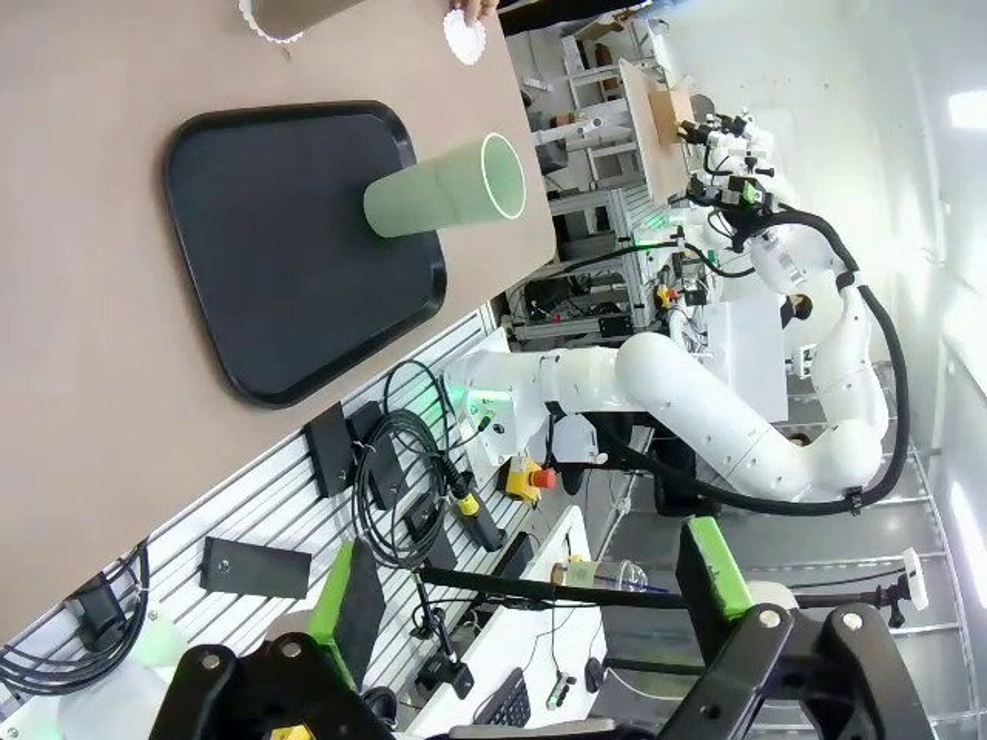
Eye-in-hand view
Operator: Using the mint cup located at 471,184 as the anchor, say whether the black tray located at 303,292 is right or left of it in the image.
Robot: Left
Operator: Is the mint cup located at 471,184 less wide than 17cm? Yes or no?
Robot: Yes
